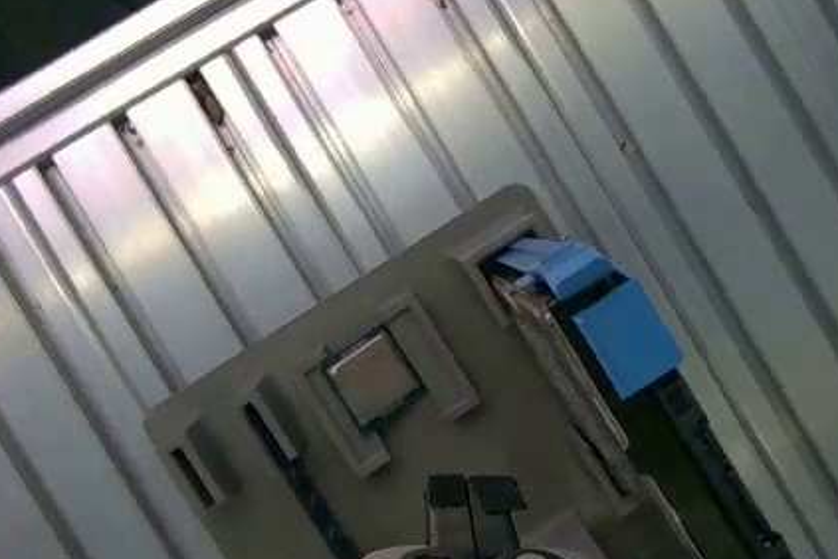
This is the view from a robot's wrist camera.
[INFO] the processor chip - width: 1.3 inches
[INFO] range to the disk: 8.3 inches
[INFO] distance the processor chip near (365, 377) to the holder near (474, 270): 2.9 inches
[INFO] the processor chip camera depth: 13.7 inches
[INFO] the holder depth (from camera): 12.7 inches
